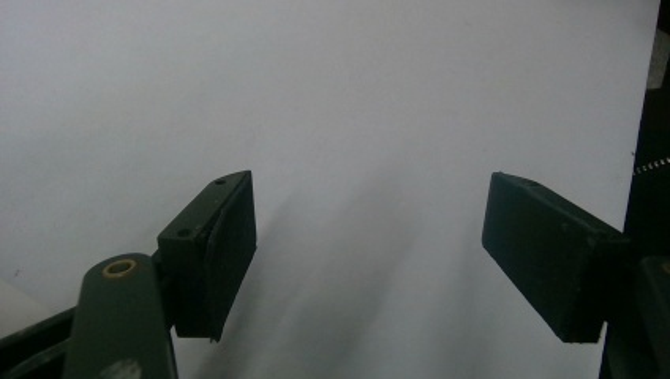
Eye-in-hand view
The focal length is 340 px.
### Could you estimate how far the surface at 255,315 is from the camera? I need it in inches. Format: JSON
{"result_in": 4.4}

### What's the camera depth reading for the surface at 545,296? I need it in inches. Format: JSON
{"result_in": 3.1}

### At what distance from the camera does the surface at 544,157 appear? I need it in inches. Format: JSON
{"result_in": 6.3}

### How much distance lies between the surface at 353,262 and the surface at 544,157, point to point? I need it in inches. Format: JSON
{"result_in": 4.2}

